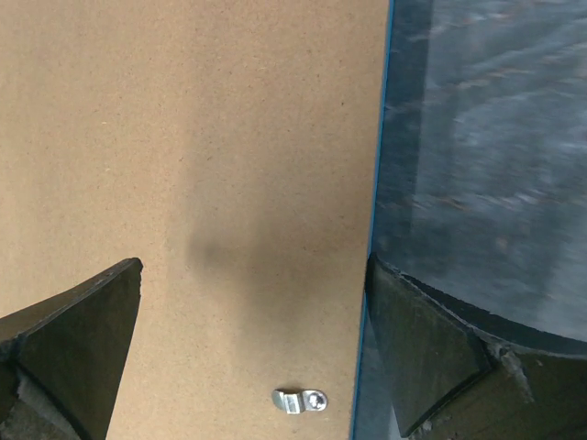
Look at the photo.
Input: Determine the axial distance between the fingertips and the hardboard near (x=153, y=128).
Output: 70 millimetres
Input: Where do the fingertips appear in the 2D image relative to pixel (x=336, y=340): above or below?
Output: above
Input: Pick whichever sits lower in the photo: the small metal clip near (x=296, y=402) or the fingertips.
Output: the small metal clip near (x=296, y=402)
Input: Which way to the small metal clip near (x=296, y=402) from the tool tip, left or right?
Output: right
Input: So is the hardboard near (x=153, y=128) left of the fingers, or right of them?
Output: left
